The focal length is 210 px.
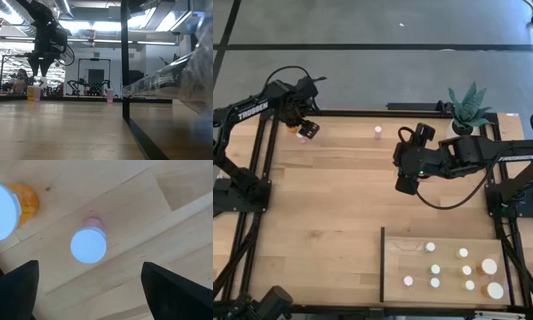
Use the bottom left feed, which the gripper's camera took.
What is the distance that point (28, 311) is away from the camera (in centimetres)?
8.7

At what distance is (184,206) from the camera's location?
20.7 centimetres

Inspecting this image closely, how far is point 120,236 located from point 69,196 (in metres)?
0.066

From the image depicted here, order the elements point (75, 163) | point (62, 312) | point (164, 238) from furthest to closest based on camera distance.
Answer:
point (62, 312)
point (164, 238)
point (75, 163)

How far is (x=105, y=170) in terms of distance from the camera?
19.6 cm

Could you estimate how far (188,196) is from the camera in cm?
20.5

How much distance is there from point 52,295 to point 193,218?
0.548 feet

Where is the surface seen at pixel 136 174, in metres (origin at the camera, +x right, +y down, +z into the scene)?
(0.027, -0.060, 0.198)

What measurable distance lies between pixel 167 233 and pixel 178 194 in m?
0.037

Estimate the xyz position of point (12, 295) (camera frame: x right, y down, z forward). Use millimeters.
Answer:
(-33, 19, 68)

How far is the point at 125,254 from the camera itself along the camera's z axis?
22.0 cm

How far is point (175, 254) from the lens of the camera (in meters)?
0.220

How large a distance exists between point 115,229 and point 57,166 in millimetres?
84

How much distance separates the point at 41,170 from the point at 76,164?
35 millimetres

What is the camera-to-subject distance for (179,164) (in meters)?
0.197

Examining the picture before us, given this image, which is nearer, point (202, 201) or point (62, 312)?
point (202, 201)

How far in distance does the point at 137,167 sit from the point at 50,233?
0.107 metres

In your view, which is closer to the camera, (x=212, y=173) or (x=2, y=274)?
(x=212, y=173)

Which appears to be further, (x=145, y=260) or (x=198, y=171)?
(x=145, y=260)

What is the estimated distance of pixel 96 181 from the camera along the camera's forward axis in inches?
7.83

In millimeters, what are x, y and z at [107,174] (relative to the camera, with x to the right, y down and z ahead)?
(0, -61, 197)

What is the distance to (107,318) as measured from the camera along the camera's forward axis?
9.48 inches

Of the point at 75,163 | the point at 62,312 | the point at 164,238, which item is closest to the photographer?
the point at 75,163
